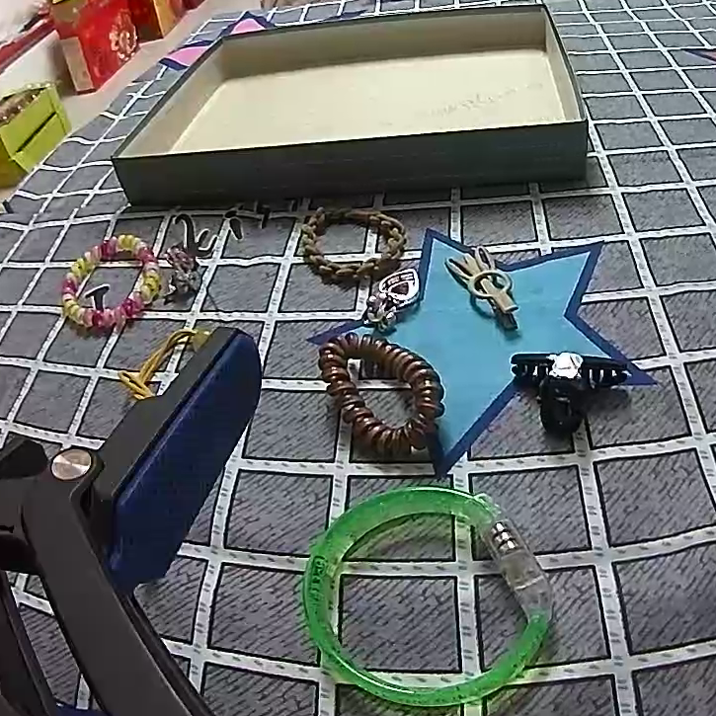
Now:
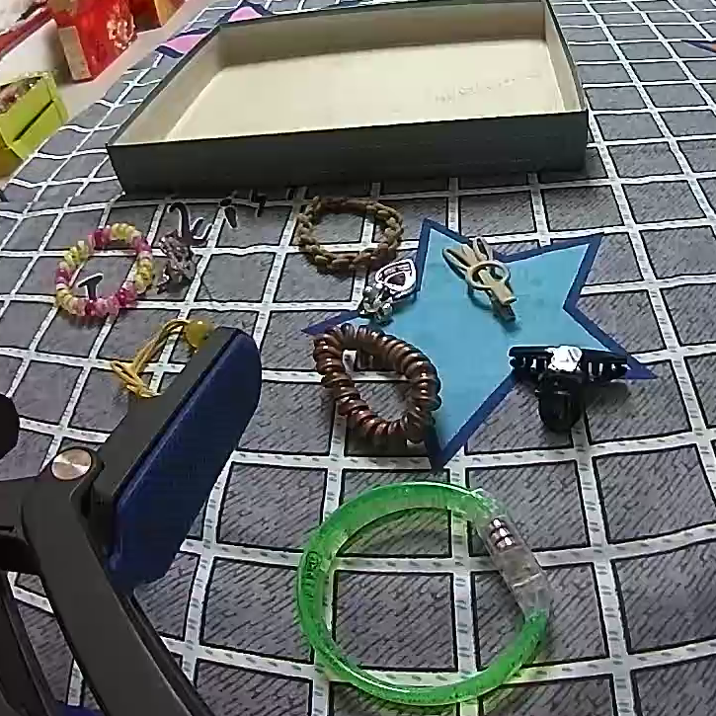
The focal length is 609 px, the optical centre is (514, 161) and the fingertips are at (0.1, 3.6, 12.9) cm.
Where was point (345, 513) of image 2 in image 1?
[350, 518]
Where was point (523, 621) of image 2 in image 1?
[526, 623]
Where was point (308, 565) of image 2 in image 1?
[314, 570]
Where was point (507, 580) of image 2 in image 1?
[509, 583]
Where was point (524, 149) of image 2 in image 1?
[526, 159]
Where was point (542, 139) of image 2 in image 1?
[543, 149]
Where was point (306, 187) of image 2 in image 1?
[310, 198]
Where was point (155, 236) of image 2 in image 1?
[161, 248]
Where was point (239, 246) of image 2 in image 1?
[244, 257]
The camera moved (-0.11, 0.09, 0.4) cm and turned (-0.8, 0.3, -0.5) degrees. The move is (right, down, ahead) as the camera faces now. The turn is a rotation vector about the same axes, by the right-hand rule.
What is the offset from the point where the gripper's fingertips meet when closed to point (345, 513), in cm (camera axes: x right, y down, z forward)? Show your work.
Same point in image 1: (350, 518)
Lens distortion: too large to triangulate
Depth by eye ≈ 16.4 cm
Right of the camera ≈ -5.3 cm
Down from the camera ≈ 11.1 cm
Offset = (right, down, depth) - fingertips = (-5.3, 11.1, 16.4) - (0.1, 3.6, 12.9) = (-5.4, 7.5, 3.5) cm
Would closing now pinch that exact spot? no
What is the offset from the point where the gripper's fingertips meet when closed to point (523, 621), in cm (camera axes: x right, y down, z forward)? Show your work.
Same point in image 1: (526, 623)
Lens distortion: too large to triangulate
Depth by eye ≈ 14.0 cm
Right of the camera ≈ 0.3 cm
Down from the camera ≈ 13.4 cm
Offset = (right, down, depth) - fingertips = (0.3, 13.4, 14.0) - (0.1, 3.6, 12.9) = (0.2, 9.8, 1.1) cm
Would closing now pinch that exact spot? no
